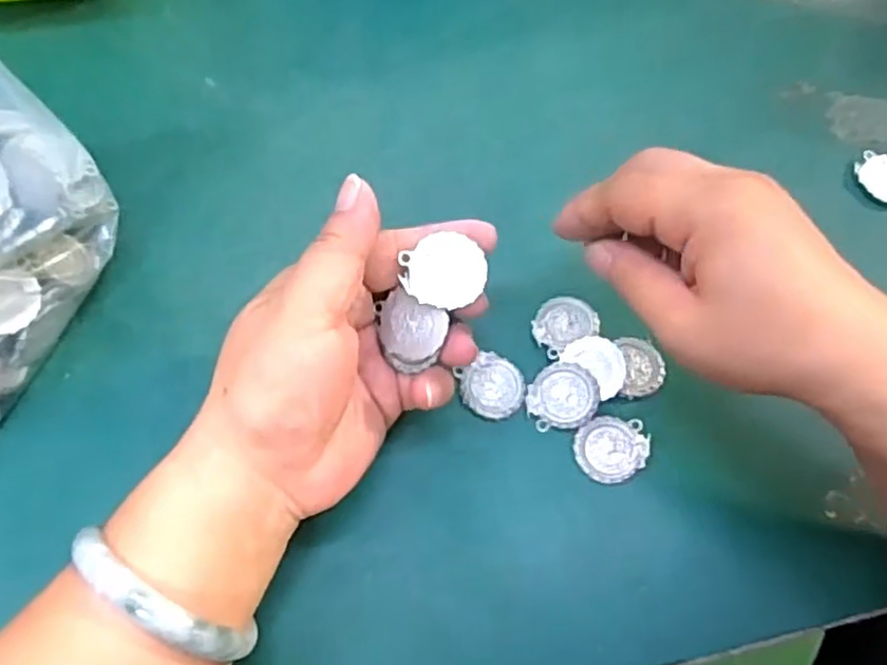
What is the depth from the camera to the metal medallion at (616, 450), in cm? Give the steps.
Edges: (572, 449), (650, 449)
Actual size across the view ≈ 3.3 cm
Size in pixels = 650 − 572 = 78 px
Focal length ≈ 720 px
Depth = focal length × actual size ÷ size in pixels = 720 × 3.3 ÷ 78 = 30.5 cm
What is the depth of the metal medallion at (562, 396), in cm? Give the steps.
Edges: (525, 397), (600, 397)
Actual size across the view ≈ 3.2 cm
Size in pixels = 600 − 525 = 75 px
Depth = focal length × actual size ÷ size in pixels = 720 × 3.2 ÷ 75 = 30.7 cm
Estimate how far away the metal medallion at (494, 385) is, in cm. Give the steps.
Edges: (470, 364), (515, 412)
Actual size across the view ≈ 2.9 cm
Size in pixels = √((515 − 470)² + (412 − 364)²) = 66 px
Depth = focal length × actual size ÷ size in pixels = 720 × 2.9 ÷ 66 = 31.6 cm
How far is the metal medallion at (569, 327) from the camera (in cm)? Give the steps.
Edges: (534, 339), (592, 307)
Actual size across the view ≈ 3.0 cm
Size in pixels = √((592 − 534)² + (339 − 307)²) = 66 px
Depth = focal length × actual size ÷ size in pixels = 720 × 3.0 ÷ 66 = 32.7 cm
